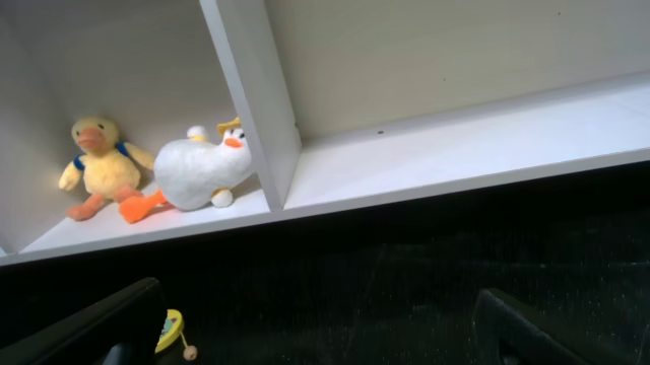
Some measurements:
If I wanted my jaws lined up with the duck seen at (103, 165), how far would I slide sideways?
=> 285 millimeters to the left
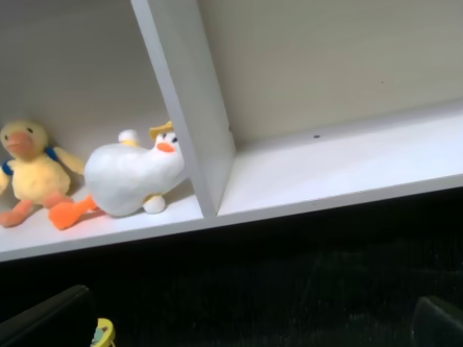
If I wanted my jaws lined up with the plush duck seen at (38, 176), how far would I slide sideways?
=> 278 millimeters to the left
